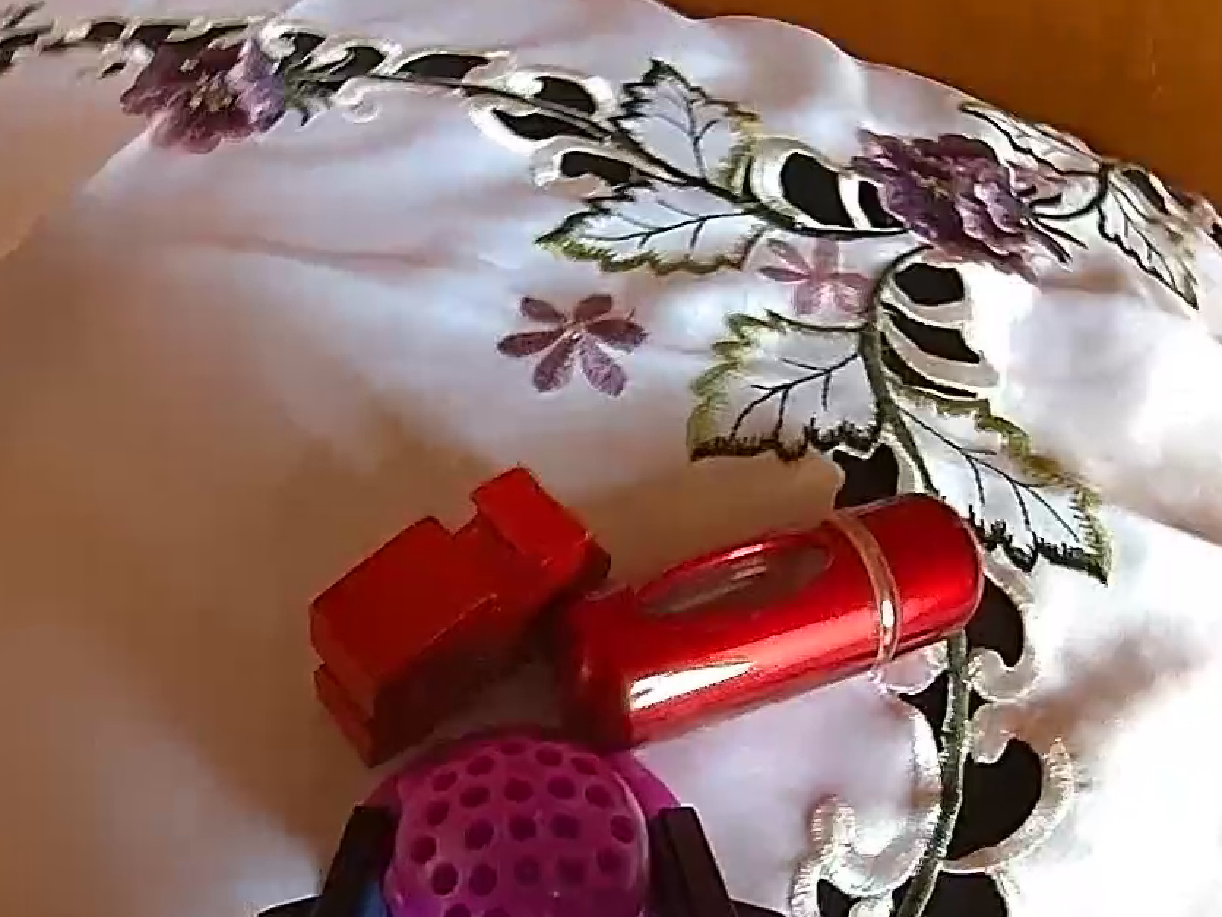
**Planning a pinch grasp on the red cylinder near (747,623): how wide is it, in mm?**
Probably around 23 millimetres.

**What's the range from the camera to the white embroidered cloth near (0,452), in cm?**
Close to 15.7 centimetres.

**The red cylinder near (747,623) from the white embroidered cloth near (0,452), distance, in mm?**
Best guess: 143 millimetres.

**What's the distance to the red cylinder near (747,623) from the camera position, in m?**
Somewhere near 0.126 metres.

